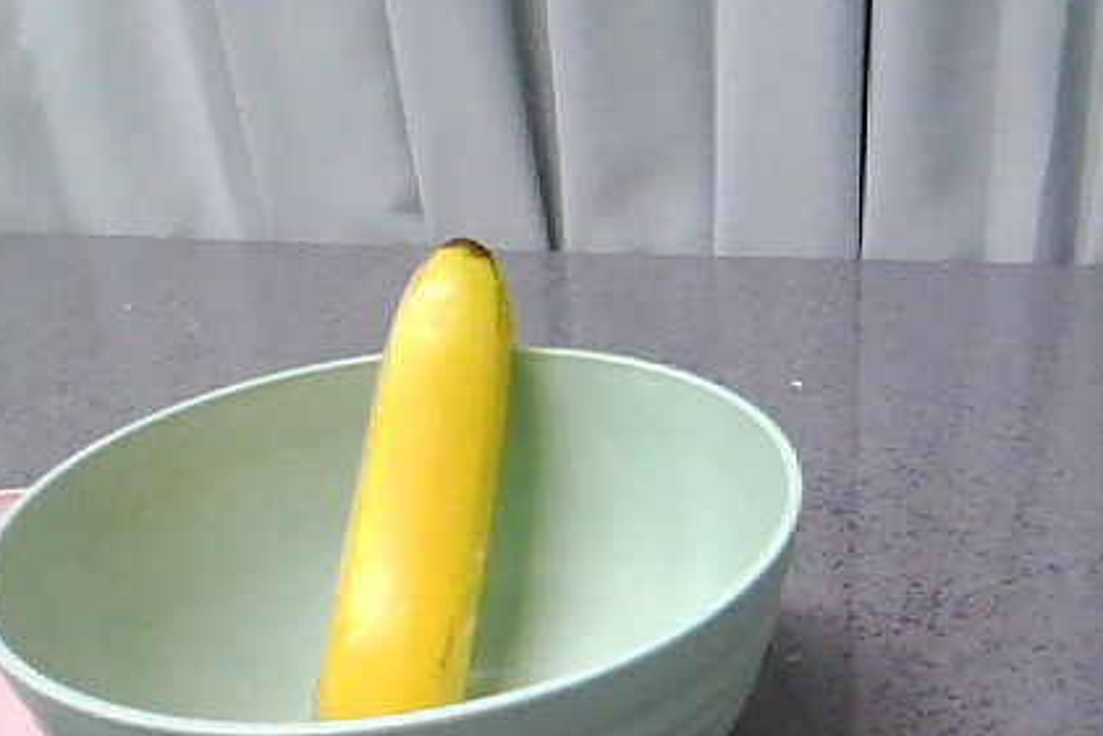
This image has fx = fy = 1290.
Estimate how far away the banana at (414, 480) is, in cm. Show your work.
Actual size ≈ 3.7 cm
Endpoints: (361, 472), (492, 494)
Size in pixels = √((492 − 361)² + (494 − 472)²) = 133 px
Depth = focal length × actual size ÷ size in pixels = 1290 × 3.7 ÷ 133 = 35.9 cm
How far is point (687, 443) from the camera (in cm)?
38.1
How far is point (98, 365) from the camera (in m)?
0.695
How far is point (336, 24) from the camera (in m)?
0.793
